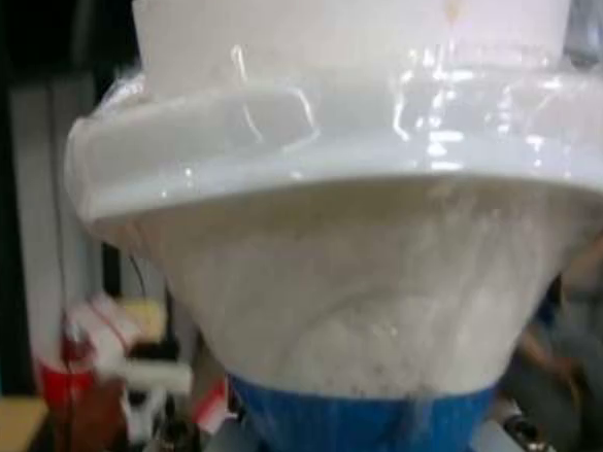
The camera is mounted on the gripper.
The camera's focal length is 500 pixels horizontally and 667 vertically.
<question>How far away does the surface at (116, 286) sit from the point where this was shot (centimeters)?</question>
<answer>115.6</answer>
<question>From this vantage point, how far off is the surface at (47, 167) (centimeters)?</question>
<answer>95.8</answer>
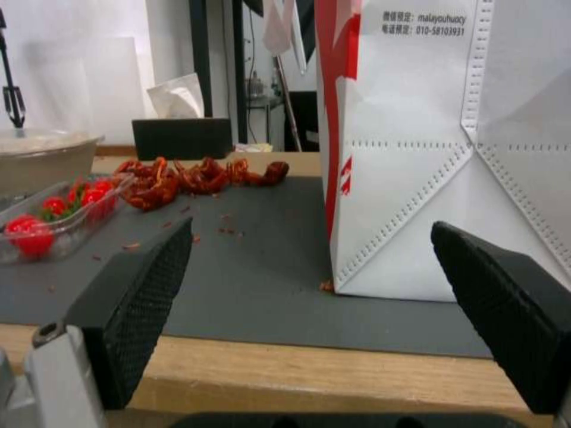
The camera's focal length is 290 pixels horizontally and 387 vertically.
<question>How far away does the surface at (461, 286) sit from the point where this was shot (centimeters)?</question>
<answer>10.1</answer>
<question>From this vantage point, how far off is the surface at (222, 297) (centimeters)?</question>
<answer>23.4</answer>
